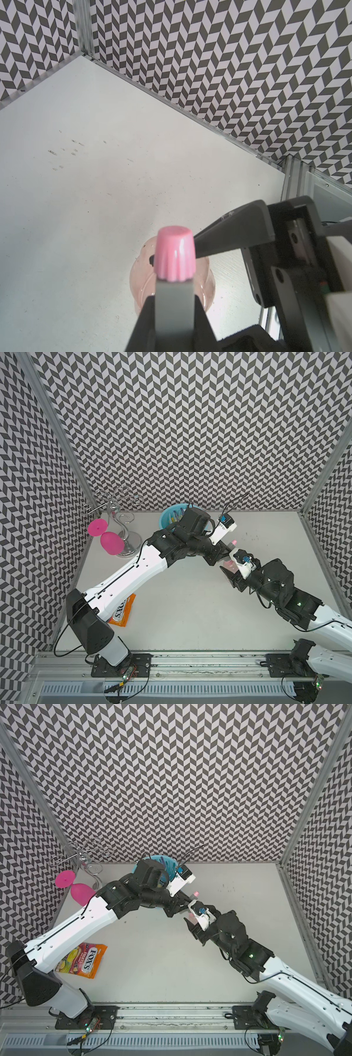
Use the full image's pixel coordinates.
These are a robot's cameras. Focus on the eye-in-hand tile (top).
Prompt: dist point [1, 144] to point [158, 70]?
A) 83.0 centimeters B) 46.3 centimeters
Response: B

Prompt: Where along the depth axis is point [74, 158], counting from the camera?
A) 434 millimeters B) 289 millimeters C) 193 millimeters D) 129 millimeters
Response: A

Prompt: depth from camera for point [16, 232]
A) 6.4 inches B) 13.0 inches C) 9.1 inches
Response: B

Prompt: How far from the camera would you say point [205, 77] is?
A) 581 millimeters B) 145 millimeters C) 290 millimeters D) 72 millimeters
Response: A

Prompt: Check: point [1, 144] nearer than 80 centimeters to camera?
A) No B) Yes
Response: B

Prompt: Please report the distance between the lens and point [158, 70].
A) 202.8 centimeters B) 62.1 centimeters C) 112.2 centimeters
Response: B

